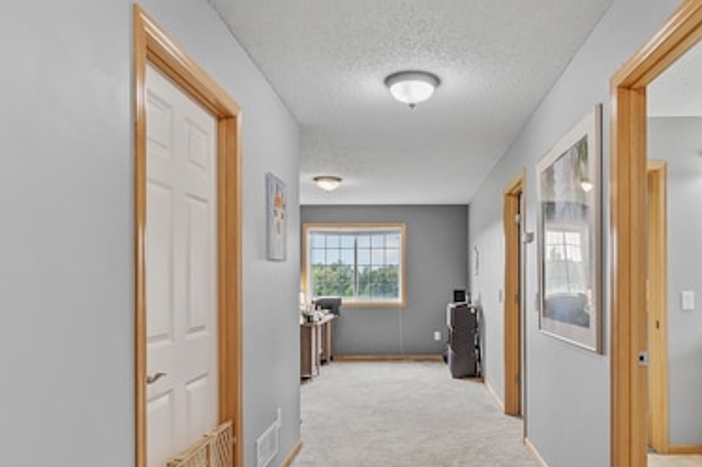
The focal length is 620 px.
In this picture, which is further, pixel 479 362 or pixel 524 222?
pixel 479 362

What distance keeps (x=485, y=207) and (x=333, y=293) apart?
136 inches

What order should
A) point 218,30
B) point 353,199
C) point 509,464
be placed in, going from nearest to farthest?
point 218,30 < point 509,464 < point 353,199

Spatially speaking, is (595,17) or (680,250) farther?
(680,250)

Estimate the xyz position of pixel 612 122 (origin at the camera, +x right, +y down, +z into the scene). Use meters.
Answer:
(1.09, -0.46, 2.52)

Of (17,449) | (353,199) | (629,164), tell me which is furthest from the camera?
(353,199)

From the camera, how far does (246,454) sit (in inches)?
123

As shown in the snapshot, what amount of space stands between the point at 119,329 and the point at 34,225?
0.47 meters

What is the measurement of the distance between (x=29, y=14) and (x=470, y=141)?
4145mm

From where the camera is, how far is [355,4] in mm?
2780

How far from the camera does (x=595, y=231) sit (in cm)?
275

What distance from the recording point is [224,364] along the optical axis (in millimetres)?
2989

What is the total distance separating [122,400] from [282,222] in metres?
2.23

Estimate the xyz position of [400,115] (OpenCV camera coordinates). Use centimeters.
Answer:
(38, -84, 455)

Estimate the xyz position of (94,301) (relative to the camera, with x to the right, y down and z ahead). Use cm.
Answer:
(-69, 19, 176)

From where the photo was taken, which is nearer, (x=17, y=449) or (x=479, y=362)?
(x=17, y=449)

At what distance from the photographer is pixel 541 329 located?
3835 mm

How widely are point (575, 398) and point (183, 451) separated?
191 centimetres

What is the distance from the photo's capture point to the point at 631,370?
2.37 metres

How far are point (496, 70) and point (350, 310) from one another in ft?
21.6

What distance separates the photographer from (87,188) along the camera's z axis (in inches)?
69.0

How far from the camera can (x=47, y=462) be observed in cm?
152

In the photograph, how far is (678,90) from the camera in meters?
3.65
